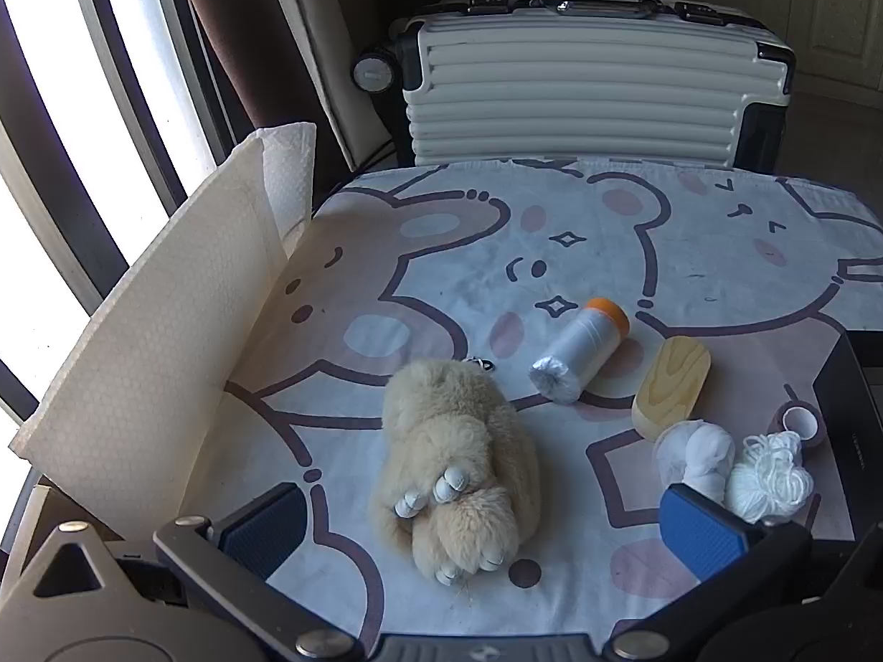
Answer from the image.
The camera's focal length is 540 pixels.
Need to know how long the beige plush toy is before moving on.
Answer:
0.148 meters
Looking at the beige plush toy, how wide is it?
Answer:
0.101 meters
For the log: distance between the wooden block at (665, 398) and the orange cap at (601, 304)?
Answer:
0.093 meters
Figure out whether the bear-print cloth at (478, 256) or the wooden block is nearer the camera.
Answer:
The wooden block
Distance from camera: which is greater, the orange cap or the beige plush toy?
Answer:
The orange cap
